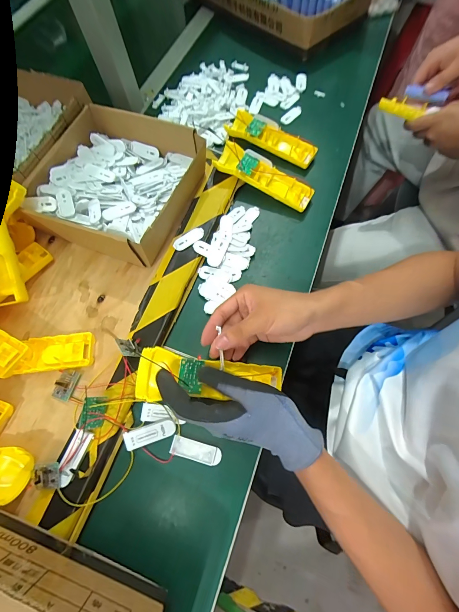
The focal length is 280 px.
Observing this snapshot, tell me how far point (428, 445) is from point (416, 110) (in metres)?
0.534

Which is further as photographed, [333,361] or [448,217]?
[448,217]

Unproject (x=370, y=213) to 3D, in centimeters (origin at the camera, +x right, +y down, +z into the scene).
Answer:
(67.5, -44.4, 134.4)

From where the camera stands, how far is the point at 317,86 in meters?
0.576

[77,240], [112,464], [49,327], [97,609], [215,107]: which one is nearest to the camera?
[97,609]

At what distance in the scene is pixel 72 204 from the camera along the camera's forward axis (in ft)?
1.300

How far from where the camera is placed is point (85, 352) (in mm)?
360

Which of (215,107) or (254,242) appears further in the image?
(215,107)

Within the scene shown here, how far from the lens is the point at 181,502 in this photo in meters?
0.315

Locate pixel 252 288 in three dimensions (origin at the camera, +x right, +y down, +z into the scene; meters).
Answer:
(0.027, -0.021, 0.338)

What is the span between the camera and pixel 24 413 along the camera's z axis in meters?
0.343

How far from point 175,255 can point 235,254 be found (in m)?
0.087

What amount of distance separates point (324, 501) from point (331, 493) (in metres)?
0.013

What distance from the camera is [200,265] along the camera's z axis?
0.412 meters

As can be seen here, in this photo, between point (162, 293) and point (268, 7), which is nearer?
point (162, 293)

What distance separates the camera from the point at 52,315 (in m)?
0.387

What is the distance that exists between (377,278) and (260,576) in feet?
3.314

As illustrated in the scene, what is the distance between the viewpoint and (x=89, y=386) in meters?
0.346

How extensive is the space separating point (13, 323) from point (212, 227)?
0.310 m

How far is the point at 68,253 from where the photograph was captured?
0.425 m

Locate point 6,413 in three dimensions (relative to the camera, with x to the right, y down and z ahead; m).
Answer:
(-0.268, 0.128, 0.337)

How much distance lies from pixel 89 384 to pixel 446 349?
1.357ft

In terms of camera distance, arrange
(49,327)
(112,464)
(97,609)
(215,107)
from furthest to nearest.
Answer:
(215,107) → (49,327) → (112,464) → (97,609)
